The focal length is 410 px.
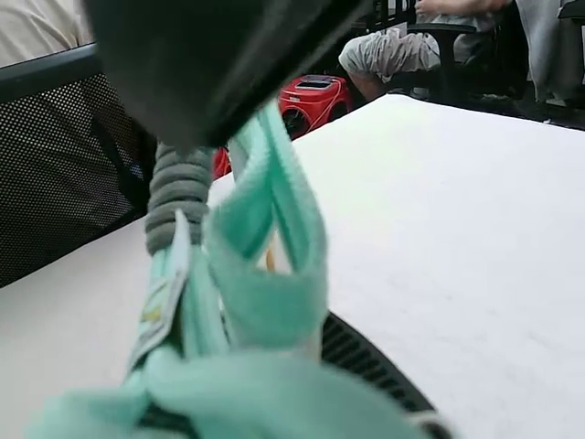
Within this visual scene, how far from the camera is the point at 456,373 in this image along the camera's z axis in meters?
0.267

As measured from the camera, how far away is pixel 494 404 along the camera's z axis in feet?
0.817

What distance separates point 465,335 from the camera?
0.288m

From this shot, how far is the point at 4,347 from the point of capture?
323 mm

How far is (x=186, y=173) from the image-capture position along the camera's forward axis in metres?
0.156

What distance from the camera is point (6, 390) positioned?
0.958ft

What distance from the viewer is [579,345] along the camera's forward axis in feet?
0.893

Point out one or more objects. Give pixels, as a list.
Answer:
- mint pouch [266,284]
